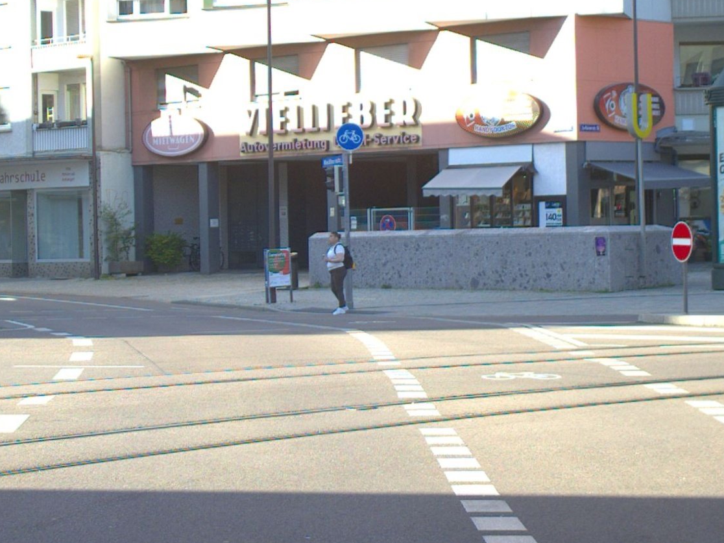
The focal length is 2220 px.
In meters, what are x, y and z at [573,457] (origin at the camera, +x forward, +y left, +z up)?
(14.81, -1.40, -1.22)

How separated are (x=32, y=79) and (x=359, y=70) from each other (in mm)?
14092

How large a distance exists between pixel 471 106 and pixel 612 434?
46.8 m

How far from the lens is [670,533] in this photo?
11361 millimetres

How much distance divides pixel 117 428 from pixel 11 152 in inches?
2339

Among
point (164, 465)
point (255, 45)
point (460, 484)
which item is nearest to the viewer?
point (460, 484)

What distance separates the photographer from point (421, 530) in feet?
37.5

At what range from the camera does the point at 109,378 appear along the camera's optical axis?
74.2ft

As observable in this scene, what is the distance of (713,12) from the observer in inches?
2466

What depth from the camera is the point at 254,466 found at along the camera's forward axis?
46.8 ft

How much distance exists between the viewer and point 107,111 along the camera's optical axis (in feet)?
242

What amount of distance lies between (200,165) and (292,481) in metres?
60.6

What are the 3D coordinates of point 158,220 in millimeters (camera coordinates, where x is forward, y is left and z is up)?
(71378, 6541, 1636)

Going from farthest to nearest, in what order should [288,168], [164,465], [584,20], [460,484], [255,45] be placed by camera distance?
[288,168] > [255,45] > [584,20] > [164,465] > [460,484]

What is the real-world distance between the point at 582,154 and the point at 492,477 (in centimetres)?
4679

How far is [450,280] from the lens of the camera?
2119 inches

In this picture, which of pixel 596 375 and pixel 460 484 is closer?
pixel 460 484

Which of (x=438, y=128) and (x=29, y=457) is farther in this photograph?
(x=438, y=128)

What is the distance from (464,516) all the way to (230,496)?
156 centimetres

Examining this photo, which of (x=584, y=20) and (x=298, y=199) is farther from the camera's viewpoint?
(x=298, y=199)

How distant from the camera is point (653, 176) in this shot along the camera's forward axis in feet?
202

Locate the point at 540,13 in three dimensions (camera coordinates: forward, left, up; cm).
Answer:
(5999, -481, 689)

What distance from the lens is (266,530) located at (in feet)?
36.9
